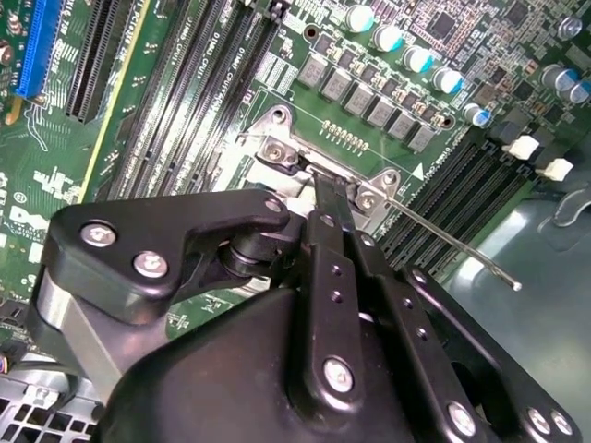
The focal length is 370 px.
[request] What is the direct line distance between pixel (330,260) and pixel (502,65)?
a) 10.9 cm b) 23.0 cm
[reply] a
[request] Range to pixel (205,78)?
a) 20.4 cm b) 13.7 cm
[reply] b
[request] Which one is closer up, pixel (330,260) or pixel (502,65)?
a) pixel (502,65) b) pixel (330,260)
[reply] b
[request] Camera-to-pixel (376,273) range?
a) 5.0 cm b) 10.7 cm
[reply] b
